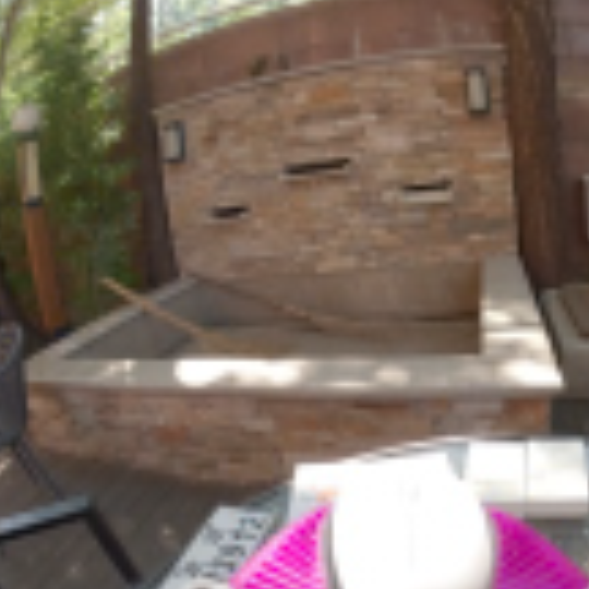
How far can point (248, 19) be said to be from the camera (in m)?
3.397

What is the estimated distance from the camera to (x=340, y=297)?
3449 millimetres

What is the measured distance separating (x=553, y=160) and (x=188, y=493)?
275.3 centimetres

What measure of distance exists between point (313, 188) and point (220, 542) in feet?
9.835

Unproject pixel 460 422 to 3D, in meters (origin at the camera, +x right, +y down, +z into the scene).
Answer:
(0.506, 0.396, 1.373)

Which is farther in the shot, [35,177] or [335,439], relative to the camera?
[35,177]

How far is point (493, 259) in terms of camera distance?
281.7 centimetres

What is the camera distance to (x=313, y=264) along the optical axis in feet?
11.393

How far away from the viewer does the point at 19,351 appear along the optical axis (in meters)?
1.704

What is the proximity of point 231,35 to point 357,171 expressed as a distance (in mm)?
1658

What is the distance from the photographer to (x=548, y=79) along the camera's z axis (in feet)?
7.986

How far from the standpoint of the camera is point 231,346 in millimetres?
3311

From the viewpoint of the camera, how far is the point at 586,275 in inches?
116.75

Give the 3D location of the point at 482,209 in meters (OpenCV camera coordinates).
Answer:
(1.202, -0.573, 2.915)

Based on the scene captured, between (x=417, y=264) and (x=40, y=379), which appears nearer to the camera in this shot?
(x=40, y=379)

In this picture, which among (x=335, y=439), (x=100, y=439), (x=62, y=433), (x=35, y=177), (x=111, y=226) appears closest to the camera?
(x=335, y=439)

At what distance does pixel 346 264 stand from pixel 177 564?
2979 mm

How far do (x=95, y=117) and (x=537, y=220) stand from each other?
316.3cm

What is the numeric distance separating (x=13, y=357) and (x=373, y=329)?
226.7cm

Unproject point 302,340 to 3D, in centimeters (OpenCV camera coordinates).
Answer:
(5.0, 30.4, 317.5)

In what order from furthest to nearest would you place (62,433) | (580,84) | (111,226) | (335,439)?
(111,226), (580,84), (62,433), (335,439)

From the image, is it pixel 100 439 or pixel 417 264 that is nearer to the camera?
pixel 100 439

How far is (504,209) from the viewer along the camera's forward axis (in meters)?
2.859
